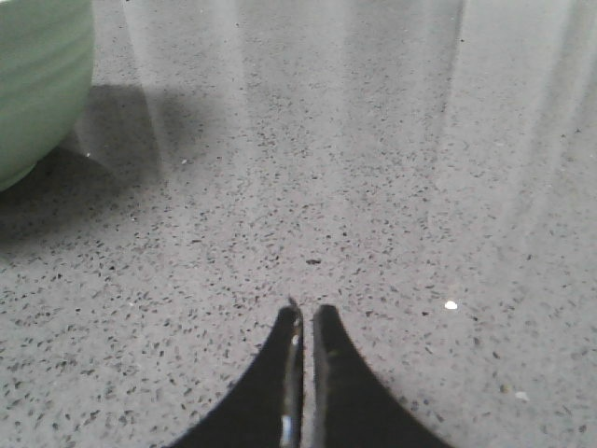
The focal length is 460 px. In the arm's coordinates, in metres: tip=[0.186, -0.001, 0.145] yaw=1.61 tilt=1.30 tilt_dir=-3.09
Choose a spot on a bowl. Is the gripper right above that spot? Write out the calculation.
Bowl: at (47, 35)
Going straight down, the gripper lands at: (312, 416)
Error right in the picture ≈ -0.100 m
Error up in the picture ≈ 0.122 m
Picture right, in the arm's axes = (cos(yaw), sin(yaw)) = (cos(1.61), sin(1.61)) = (-0.039, 0.999)
Picture up, in the arm's axes = (-sin(yaw), cos(yaw)) = (-0.999, -0.039)
Move = error right × picture right + error up × picture up = -0.100 × (-0.039, 0.999) + 0.122 × (-0.999, -0.039) = (-0.118, -0.105) m
Target = tip + move = (0.186, -0.001) + (-0.118, -0.105) = (0.068, -0.106) m
Length of the move = √((-0.118)² + (-0.105)²) = 0.158 m
Lined up (within 0.02 m)? 0.158 ≥ 0.02, so no
